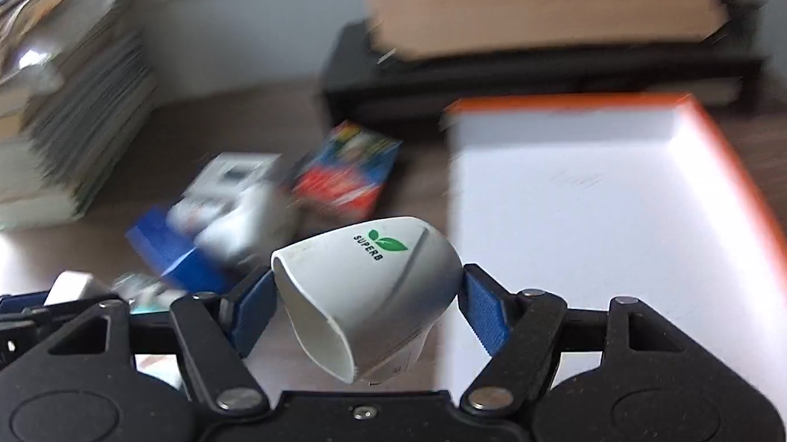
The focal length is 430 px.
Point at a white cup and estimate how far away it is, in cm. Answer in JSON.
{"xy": [374, 286], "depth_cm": 11.1}
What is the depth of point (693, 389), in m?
0.05
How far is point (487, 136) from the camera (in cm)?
38.3
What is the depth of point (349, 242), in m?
0.12
